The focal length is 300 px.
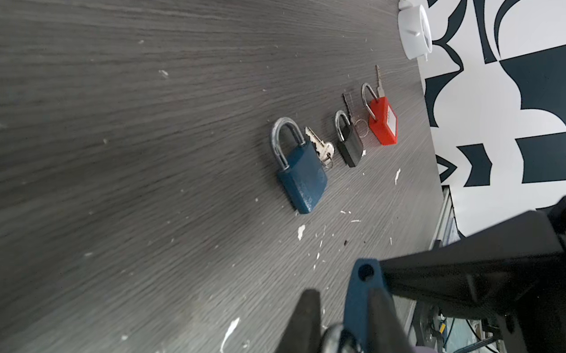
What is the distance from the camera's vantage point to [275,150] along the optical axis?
20.0 cm

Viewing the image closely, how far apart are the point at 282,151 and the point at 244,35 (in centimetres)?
7.7

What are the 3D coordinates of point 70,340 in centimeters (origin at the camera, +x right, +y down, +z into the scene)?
(-6.9, 5.0, 12.5)

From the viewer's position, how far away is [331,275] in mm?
255

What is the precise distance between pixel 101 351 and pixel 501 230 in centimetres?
15.8

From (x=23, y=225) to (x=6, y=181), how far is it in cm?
1.4

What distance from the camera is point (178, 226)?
0.156 m

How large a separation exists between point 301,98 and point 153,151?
12.5 cm

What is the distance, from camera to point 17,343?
0.116 metres

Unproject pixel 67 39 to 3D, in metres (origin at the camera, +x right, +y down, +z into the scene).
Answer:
(-0.079, -0.049, 0.126)

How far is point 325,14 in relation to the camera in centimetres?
28.2

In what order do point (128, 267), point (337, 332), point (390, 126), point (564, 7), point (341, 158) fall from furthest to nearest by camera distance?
1. point (564, 7)
2. point (390, 126)
3. point (341, 158)
4. point (128, 267)
5. point (337, 332)

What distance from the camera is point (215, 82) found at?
0.575 ft

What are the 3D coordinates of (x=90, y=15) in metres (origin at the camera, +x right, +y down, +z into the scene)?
(-0.075, -0.061, 0.131)

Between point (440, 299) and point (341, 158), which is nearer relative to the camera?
point (440, 299)

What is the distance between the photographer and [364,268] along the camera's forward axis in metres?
0.123

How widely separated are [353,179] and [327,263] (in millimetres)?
87

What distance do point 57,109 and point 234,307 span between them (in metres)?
0.117

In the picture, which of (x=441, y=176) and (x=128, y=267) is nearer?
(x=128, y=267)

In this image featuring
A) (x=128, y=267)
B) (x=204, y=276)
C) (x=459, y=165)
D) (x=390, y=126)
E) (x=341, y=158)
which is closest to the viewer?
(x=128, y=267)

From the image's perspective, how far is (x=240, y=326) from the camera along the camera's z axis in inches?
7.11

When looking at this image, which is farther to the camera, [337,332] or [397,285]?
[397,285]

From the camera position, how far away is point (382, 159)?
1.216 feet
